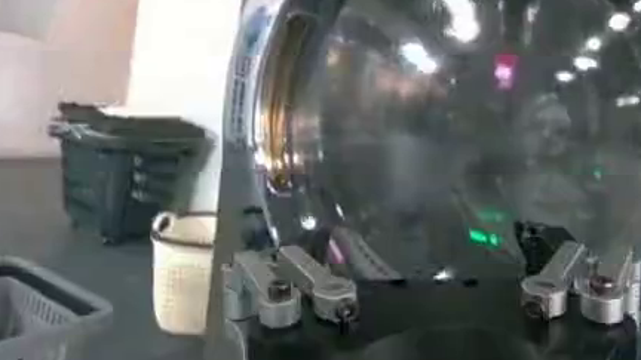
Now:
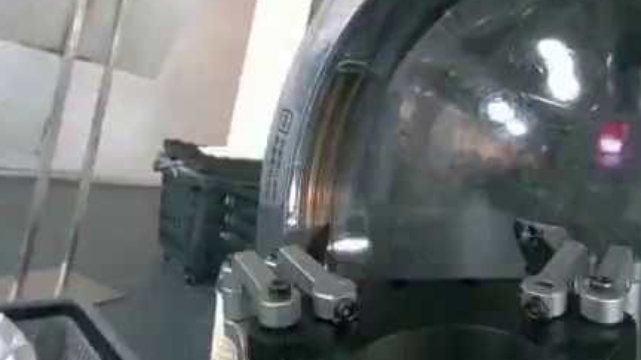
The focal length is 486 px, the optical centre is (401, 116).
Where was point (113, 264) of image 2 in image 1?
[17, 236]
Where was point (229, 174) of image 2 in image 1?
[136, 133]
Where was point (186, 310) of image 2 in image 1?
[111, 269]
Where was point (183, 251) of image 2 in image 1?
[96, 215]
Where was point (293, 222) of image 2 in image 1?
[256, 150]
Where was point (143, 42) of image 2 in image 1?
out of view
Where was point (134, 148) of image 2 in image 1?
[11, 118]
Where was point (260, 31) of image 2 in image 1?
out of view
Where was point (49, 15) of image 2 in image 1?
out of view
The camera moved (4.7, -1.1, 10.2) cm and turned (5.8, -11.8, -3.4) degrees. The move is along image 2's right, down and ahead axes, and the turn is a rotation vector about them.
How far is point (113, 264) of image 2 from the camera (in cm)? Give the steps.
Same point in image 1: (17, 236)
Lens distortion: too large to triangulate
Estimated depth: about 163.2 cm
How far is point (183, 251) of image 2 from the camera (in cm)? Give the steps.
Same point in image 1: (96, 215)
Lens distortion: small
With the camera's turn undone = (96, 215) rotated by (-5.8, 11.8, 3.4) degrees = (210, 241)
Parallax in x = 210 - 183 = 27 px
Pixels from centre = 210 - 401 = -191 px
Depth = (focal length * move right - pixels from centre * move ahead) / parallax = (486 * 4.7 - (-191) * 10.2) / 27 = (2284.2 - (-1948.2)) / 27 = 4232.4 / 27 = 156.8 cm
